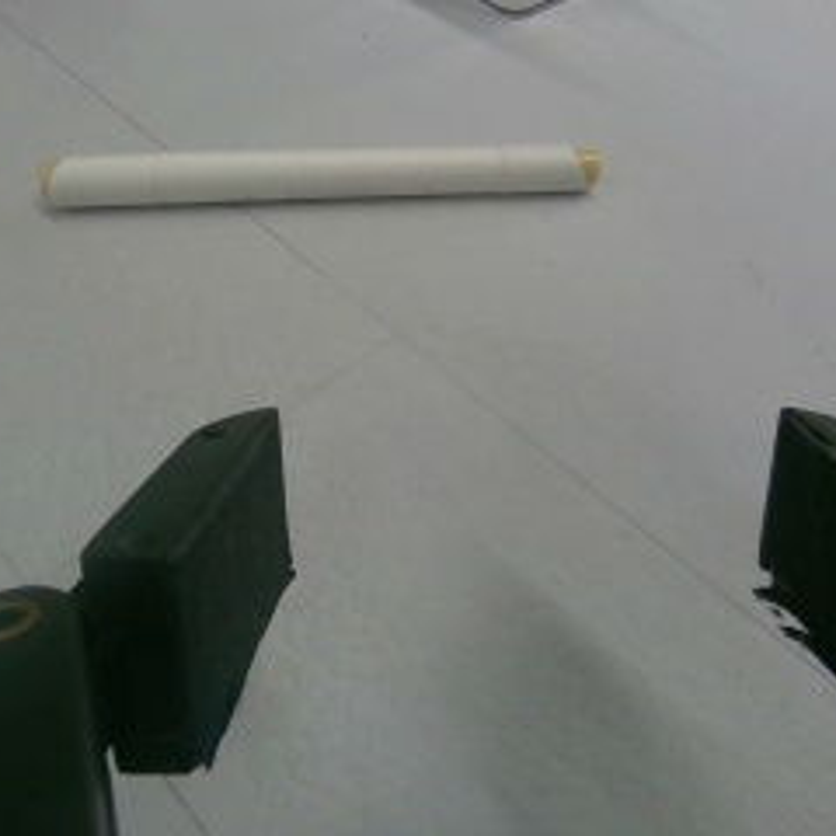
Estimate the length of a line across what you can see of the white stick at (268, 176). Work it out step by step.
Physical span ≈ 14.8 cm
Edge pixels: (39, 184), (600, 165)
Span in pixels = √((600 - 39)² + (184 - 165)²) = 561 px
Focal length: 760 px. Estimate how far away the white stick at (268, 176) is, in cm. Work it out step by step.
Depth = focal length · physical span / span in pixels = 760 · 14.8 / 561 = 20.0 cm
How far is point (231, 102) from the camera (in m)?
0.232
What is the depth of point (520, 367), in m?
0.178
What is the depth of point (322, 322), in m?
0.182
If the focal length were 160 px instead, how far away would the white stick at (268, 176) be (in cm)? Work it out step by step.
Depth = focal length · physical span / span in pixels = 160 · 14.8 / 561 = 4.2 cm
